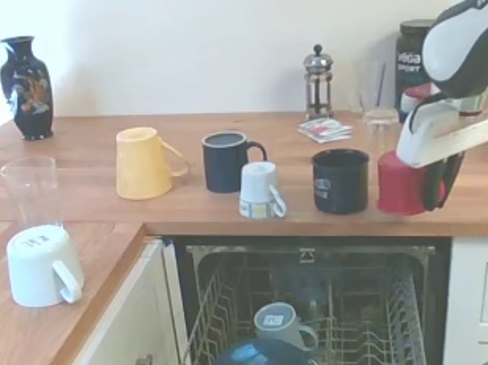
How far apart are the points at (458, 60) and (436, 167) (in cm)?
24.8
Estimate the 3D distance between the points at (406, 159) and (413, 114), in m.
0.065
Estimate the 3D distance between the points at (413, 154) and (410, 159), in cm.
0.9
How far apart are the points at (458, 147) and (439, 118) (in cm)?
8.4
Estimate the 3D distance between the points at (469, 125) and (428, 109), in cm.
9.5
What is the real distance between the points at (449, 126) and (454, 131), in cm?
1.4
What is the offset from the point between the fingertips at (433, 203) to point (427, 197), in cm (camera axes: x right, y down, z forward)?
-1.3, -1.0, -1.2
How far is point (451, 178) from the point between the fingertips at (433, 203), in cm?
4.9
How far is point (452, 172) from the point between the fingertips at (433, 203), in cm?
5.9
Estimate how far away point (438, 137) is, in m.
0.828
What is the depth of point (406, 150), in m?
0.822
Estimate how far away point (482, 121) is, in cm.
88.0
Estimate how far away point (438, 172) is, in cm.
88.4
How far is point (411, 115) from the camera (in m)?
0.797
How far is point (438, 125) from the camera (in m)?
0.813
